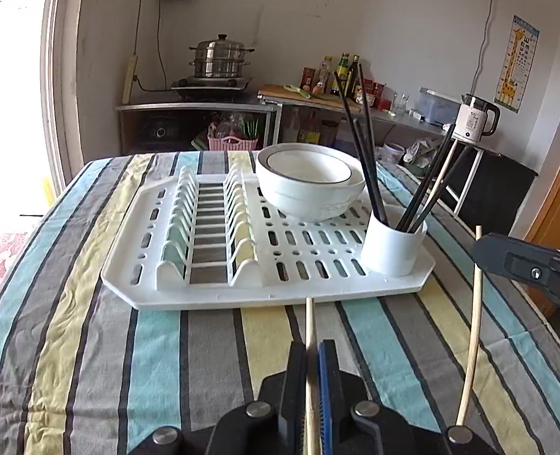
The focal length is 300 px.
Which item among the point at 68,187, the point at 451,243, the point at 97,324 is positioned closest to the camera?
the point at 97,324

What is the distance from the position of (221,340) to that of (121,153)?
1367 millimetres

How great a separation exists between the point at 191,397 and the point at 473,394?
0.851 ft

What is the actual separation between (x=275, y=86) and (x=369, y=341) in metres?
1.394

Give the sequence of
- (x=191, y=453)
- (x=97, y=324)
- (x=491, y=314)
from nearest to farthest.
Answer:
1. (x=191, y=453)
2. (x=97, y=324)
3. (x=491, y=314)

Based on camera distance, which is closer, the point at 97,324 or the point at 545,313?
the point at 97,324

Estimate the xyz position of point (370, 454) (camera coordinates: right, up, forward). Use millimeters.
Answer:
(21, -55, 56)

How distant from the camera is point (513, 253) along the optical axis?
0.378 ft

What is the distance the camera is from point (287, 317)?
0.924 ft

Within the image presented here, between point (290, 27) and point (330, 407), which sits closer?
point (330, 407)

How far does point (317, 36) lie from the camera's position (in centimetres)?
141.5

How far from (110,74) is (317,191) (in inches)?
47.53

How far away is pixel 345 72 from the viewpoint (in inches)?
57.77

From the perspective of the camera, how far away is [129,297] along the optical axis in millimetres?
258

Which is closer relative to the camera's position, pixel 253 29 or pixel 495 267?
pixel 495 267

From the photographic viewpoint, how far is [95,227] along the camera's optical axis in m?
0.375

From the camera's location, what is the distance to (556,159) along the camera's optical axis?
1.376 metres

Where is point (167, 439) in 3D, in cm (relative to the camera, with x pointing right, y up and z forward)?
(-3.1, -5.3, 6.0)

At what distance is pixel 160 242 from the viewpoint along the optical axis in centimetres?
34.5

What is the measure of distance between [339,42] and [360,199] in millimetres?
1361

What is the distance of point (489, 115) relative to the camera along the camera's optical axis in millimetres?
1179

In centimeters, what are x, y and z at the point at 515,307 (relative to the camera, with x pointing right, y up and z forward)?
(33.3, -10.2, 32.2)

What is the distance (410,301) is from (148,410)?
29.1 cm
